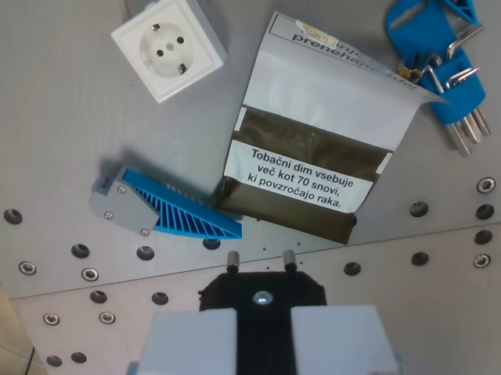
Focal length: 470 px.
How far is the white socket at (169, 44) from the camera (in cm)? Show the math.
Real span ≈ 6.6 cm
Edge pixels: (133, 66), (207, 22)
Span in the image = √((207 − 133)² + (66 − 22)²) = 86 px
Distance from the camera = focal length × real span / span in the image = 470 × 6.6 / 86 = 36.1 cm
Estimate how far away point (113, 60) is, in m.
0.40
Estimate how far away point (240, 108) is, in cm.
42.1
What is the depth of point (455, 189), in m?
0.47
